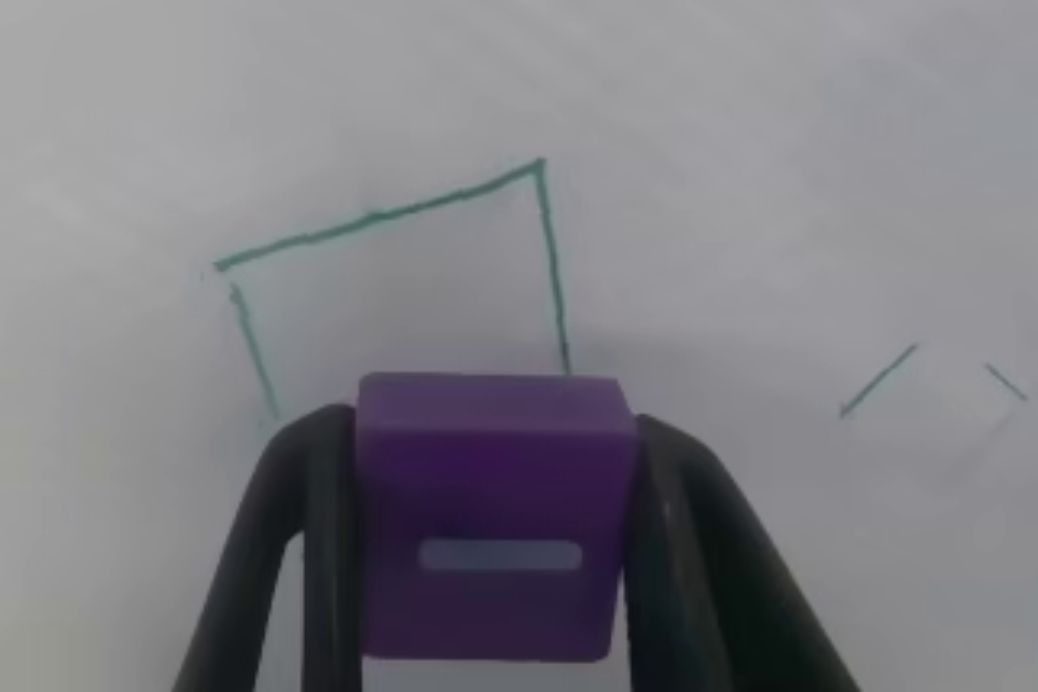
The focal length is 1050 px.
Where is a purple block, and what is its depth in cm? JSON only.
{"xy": [493, 454], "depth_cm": 10.7}
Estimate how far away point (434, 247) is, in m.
0.144
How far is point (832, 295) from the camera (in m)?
0.147
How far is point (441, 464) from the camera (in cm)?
10.8
